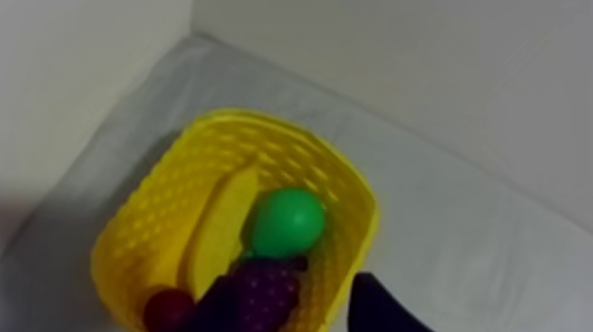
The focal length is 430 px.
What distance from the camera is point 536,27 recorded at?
1.312 ft

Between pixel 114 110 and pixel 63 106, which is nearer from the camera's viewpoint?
pixel 63 106

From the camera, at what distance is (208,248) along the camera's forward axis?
0.401 metres

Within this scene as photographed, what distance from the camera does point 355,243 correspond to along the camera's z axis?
0.374 m

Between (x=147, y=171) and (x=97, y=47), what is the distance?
0.495ft

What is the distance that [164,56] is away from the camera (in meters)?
0.552

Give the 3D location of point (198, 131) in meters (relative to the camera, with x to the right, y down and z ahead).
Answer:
(-0.088, -0.031, 0.379)

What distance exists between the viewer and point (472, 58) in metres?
0.467

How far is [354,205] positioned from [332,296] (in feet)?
0.302

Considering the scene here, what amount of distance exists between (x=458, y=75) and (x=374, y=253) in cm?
23.5

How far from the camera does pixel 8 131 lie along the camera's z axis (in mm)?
322

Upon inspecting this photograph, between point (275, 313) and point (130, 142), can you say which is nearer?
point (275, 313)

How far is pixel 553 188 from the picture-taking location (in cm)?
53.9

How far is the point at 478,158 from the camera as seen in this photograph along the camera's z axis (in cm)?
56.5

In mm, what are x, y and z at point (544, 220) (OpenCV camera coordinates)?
(357, 77, 544)

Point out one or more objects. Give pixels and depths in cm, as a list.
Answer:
- small red fruit (166, 309): 32.6 cm
- green pear (287, 221): 40.1 cm
- yellow basket (334, 177): 41.2 cm
- banana (219, 227): 41.5 cm

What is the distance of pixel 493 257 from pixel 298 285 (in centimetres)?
27.1

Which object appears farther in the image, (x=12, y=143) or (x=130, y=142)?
(x=130, y=142)
